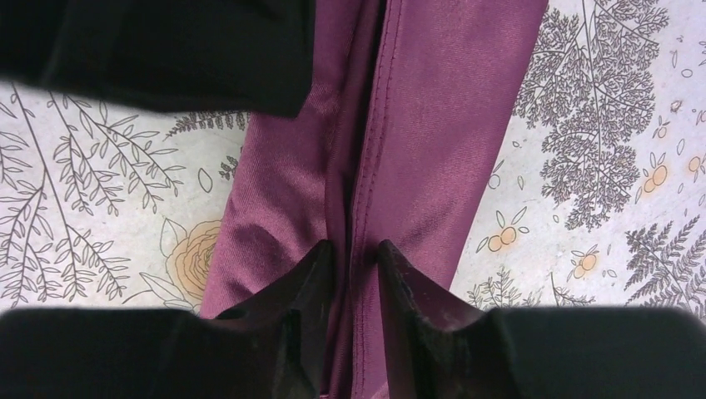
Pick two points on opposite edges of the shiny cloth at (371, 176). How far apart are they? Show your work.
True size ≈ 10.2 cm
Opposite edges: (248, 133), (474, 212)
Size in pixels = sqrt((474 - 248)^2 + (212 - 133)^2) = 239 px
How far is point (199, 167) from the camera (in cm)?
13.3
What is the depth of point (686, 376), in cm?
3.0
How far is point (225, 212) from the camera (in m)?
0.139
